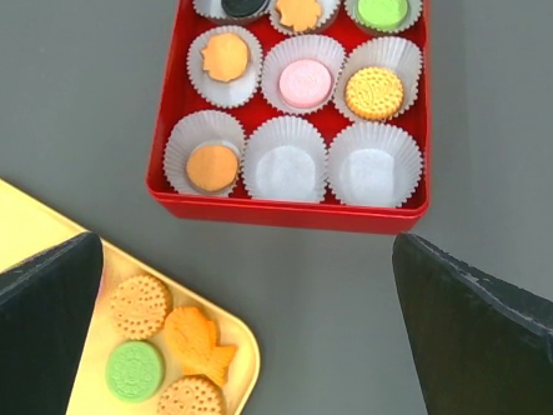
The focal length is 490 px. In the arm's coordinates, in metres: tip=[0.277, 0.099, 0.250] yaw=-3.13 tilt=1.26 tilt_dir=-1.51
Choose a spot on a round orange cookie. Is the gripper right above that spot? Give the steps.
Round orange cookie: at (190, 404)
Going straight down, the gripper lands at: (290, 321)
Error right in the picture ≈ -0.072 m
Error up in the picture ≈ -0.058 m
Picture right, in the arm's axes = (cos(yaw), sin(yaw)) = (cos(-3.13), sin(-3.13)) = (-1.000, -0.012)
Picture up, in the arm's axes = (-sin(yaw), cos(yaw)) = (0.012, -1.000)
Move = error right · picture right + error up · picture up = -0.072 · (-1.000, -0.012) + (-0.058) · (0.012, -1.000) = (0.071, 0.059) m
New position = tip + move = (0.277, 0.099) + (0.071, 0.059) = (0.348, 0.158) m
Distance to move = √(0.071² + 0.059²) = 0.092 m
Lined up (within 0.02 m)? 0.092 ≥ 0.02, so no
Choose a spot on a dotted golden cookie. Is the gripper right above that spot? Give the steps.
Dotted golden cookie: at (373, 94)
Going straight down, the gripper lands at: (290, 321)
Error right in the picture ≈ 0.074 m
Error up in the picture ≈ 0.177 m
Picture right, in the arm's axes = (cos(yaw), sin(yaw)) = (cos(-3.13), sin(-3.13)) = (-1.000, -0.012)
Picture up, in the arm's axes = (-sin(yaw), cos(yaw)) = (0.012, -1.000)
Move = error right · picture right + error up · picture up = 0.074 · (-1.000, -0.012) + 0.177 · (0.012, -1.000) = (-0.072, -0.178) m
New position = tip + move = (0.277, 0.099) + (-0.072, -0.178) = (0.205, -0.079) m
Distance to move = √((-0.072)² + (-0.178)²) = 0.192 m
Lined up (within 0.02 m)? 0.192 ≥ 0.02, so no
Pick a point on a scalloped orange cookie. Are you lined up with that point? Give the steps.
Scalloped orange cookie: at (140, 300)
Going straight down, the gripper lands at: (290, 321)
Error right in the picture ≈ -0.115 m
Error up in the picture ≈ 0.014 m
Picture right, in the arm's axes = (cos(yaw), sin(yaw)) = (cos(-3.13), sin(-3.13)) = (-1.000, -0.012)
Picture up, in the arm's axes = (-sin(yaw), cos(yaw)) = (0.012, -1.000)
Move = error right · picture right + error up · picture up = -0.115 · (-1.000, -0.012) + 0.014 · (0.012, -1.000) = (0.115, -0.013) m
New position = tip + move = (0.277, 0.099) + (0.115, -0.013) = (0.392, 0.086) m
Distance to move = √(0.115² + (-0.013)²) = 0.116 m
Lined up (within 0.02 m)? 0.116 ≥ 0.02, so no
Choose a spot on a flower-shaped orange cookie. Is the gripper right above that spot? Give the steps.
Flower-shaped orange cookie: at (298, 6)
Going straight down, the gripper lands at: (290, 321)
Error right in the picture ≈ 0.015 m
Error up in the picture ≈ 0.266 m
Picture right, in the arm's axes = (cos(yaw), sin(yaw)) = (cos(-3.13), sin(-3.13)) = (-1.000, -0.012)
Picture up, in the arm's axes = (-sin(yaw), cos(yaw)) = (0.012, -1.000)
Move = error right · picture right + error up · picture up = 0.015 · (-1.000, -0.012) + 0.266 · (0.012, -1.000) = (-0.012, -0.266) m
New position = tip + move = (0.277, 0.099) + (-0.012, -0.266) = (0.265, -0.167) m
Distance to move = √((-0.012)² + (-0.266)²) = 0.266 m
Lined up (within 0.02 m)? 0.266 ≥ 0.02, so no
